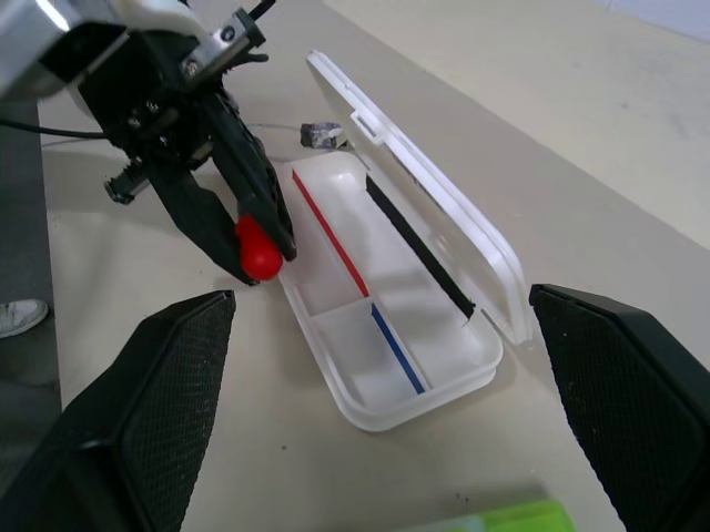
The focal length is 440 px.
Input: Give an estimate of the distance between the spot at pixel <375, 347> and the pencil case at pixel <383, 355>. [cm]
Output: 0.6 cm.
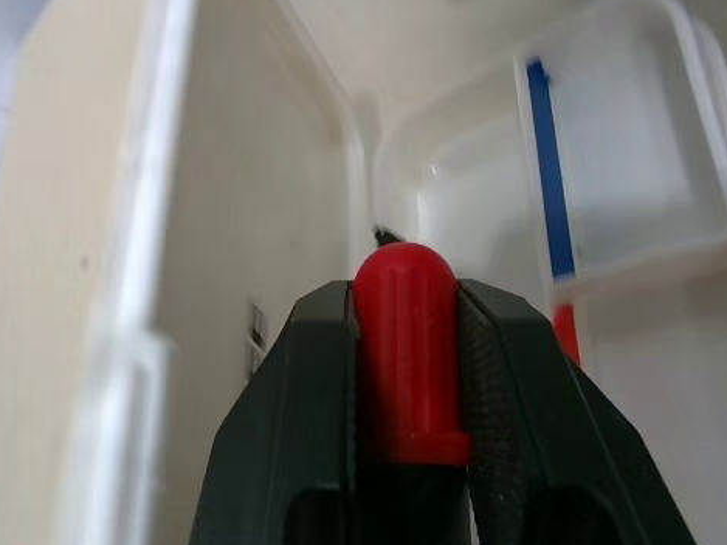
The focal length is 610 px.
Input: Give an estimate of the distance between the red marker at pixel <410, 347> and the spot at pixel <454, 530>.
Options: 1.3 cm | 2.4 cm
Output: 2.4 cm
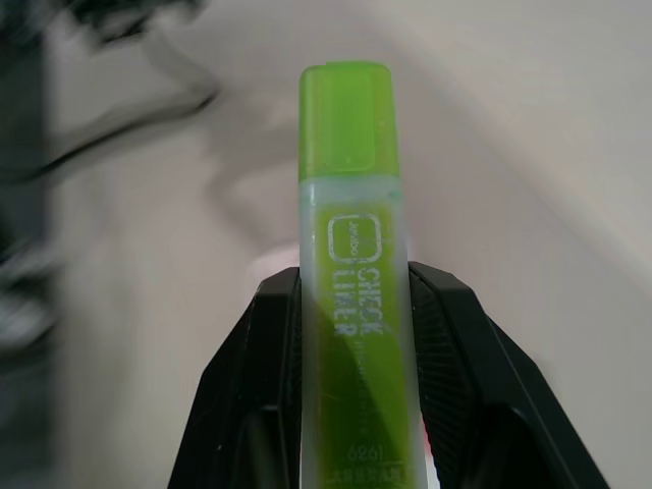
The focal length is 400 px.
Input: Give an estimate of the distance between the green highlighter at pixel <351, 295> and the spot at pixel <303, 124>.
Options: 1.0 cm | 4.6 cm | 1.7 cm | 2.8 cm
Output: 4.6 cm
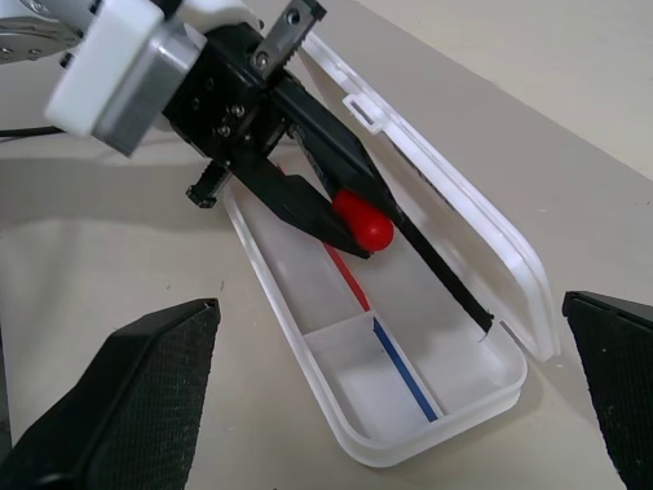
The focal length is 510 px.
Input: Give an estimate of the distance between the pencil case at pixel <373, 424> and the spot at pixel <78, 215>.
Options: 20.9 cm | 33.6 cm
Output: 20.9 cm
